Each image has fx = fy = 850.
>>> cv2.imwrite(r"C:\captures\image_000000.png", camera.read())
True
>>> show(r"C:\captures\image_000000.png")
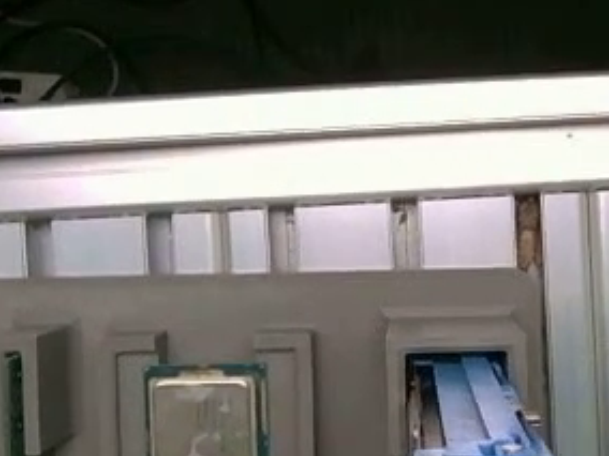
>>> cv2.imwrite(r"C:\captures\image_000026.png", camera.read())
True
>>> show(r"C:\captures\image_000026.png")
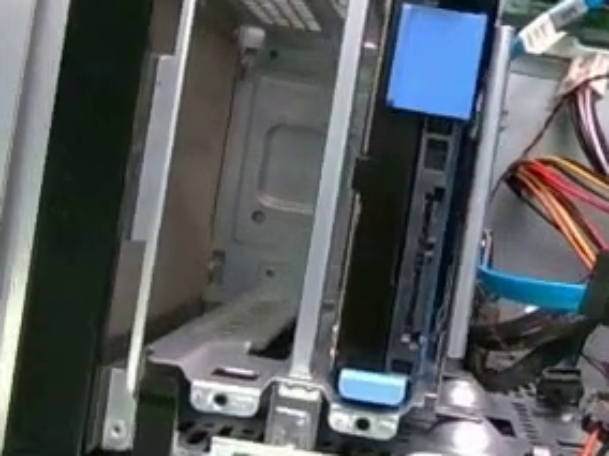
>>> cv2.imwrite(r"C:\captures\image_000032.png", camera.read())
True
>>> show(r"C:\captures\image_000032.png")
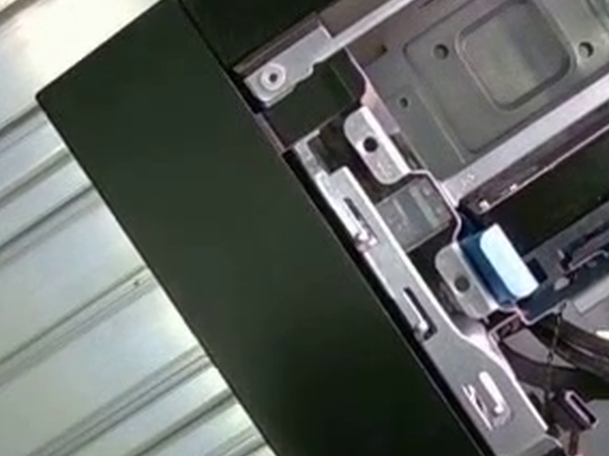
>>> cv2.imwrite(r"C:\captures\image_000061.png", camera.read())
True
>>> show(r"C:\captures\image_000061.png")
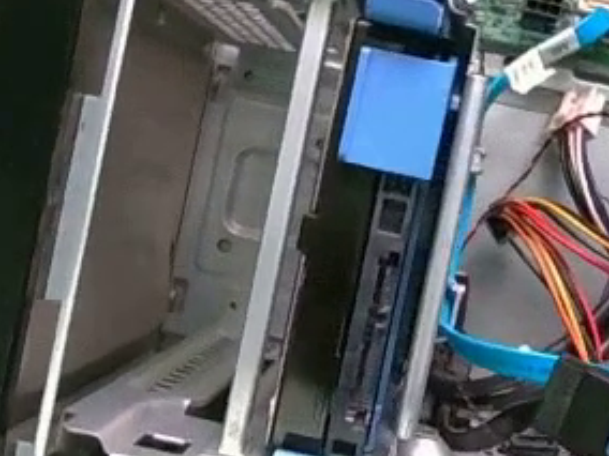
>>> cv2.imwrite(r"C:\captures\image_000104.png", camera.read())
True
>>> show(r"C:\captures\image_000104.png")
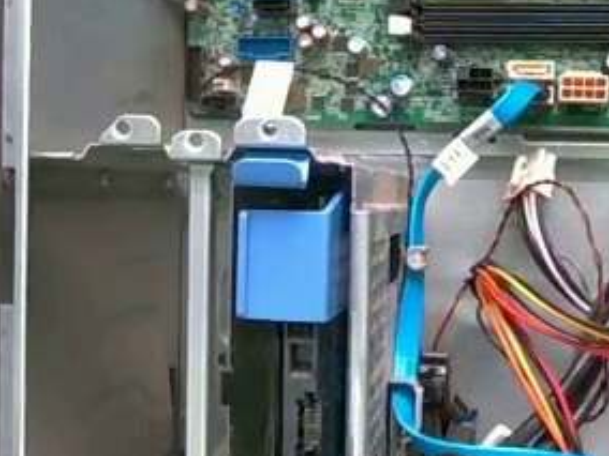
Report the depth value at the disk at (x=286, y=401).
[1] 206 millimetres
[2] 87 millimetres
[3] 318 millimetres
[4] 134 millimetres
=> [1] 206 millimetres
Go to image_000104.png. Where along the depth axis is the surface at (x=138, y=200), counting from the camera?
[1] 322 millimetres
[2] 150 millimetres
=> [1] 322 millimetres
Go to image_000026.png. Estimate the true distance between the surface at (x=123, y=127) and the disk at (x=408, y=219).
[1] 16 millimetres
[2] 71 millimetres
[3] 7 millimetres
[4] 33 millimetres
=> [2] 71 millimetres
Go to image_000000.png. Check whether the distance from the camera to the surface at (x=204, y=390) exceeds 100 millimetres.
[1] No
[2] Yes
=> [2] Yes
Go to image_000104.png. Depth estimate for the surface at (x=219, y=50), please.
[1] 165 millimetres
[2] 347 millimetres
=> [2] 347 millimetres
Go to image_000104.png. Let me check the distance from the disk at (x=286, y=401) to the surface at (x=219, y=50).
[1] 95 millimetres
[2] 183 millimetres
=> [2] 183 millimetres
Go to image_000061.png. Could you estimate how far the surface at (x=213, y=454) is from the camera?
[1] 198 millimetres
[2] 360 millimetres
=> [1] 198 millimetres
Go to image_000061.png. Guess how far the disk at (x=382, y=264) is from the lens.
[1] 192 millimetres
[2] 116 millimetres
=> [1] 192 millimetres
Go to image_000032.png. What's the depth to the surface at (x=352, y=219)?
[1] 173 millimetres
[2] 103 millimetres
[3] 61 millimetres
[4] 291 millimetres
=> [1] 173 millimetres
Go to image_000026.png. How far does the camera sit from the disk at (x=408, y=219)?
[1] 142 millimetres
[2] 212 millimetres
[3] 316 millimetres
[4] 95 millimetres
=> [2] 212 millimetres
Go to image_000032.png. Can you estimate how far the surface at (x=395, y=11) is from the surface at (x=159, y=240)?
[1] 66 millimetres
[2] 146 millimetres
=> [1] 66 millimetres
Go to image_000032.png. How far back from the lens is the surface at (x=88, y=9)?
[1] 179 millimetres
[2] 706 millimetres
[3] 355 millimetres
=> [3] 355 millimetres
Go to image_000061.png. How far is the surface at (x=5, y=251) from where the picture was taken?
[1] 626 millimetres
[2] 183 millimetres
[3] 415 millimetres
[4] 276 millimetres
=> [2] 183 millimetres
